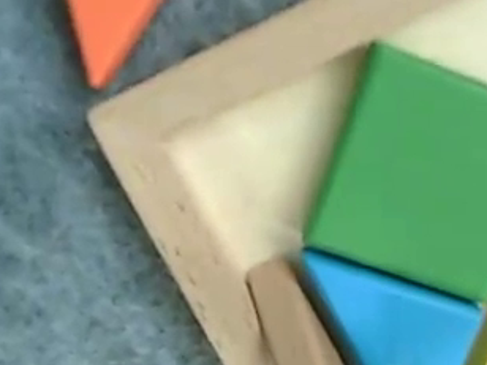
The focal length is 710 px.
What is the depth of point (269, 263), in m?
0.13
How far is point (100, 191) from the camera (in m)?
0.13
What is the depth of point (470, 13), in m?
0.12
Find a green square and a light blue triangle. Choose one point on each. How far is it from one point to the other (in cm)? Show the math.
Green square: pixel (440, 161), depth ≈ 11.9 cm
Light blue triangle: pixel (400, 327), depth ≈ 12.8 cm
Offset across the image ≈ 2.9 cm
Depth offset = 12.8 - 11.9 = 0.9 cm
Distance = √(offset across the image² + depth offset²) = √(2.9² + 0.9²) = 3.0 cm
